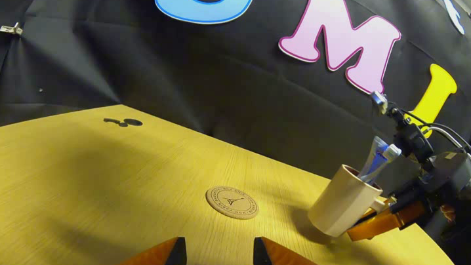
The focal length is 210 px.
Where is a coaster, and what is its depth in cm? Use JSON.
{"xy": [232, 201], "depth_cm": 33.9}
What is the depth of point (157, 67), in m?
0.576
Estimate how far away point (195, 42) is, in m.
0.520
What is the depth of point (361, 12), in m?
0.402
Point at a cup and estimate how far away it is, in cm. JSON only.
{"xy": [341, 210], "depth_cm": 26.4}
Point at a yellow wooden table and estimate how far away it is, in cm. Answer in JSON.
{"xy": [54, 195], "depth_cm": 18.9}
